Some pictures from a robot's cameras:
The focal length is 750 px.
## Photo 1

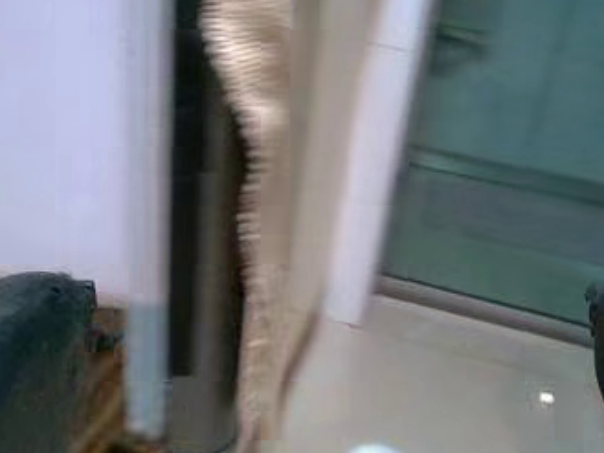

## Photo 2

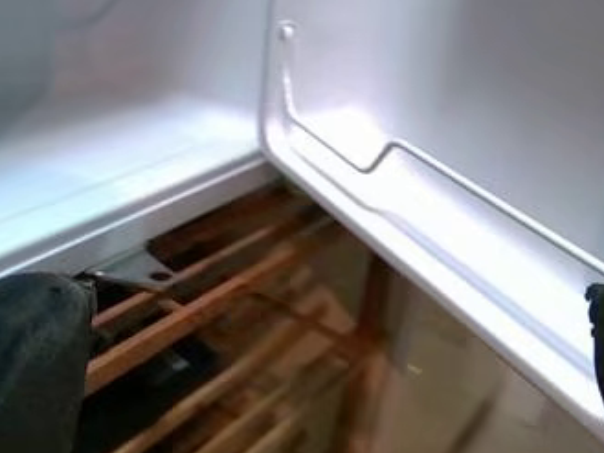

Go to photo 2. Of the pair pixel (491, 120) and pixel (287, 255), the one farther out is pixel (287, 255).
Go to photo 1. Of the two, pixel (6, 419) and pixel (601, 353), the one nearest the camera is pixel (6, 419).
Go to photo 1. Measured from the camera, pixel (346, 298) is 1333 mm away.
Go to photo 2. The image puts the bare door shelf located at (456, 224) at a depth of 421 mm.
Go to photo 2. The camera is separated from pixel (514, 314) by 361 mm.
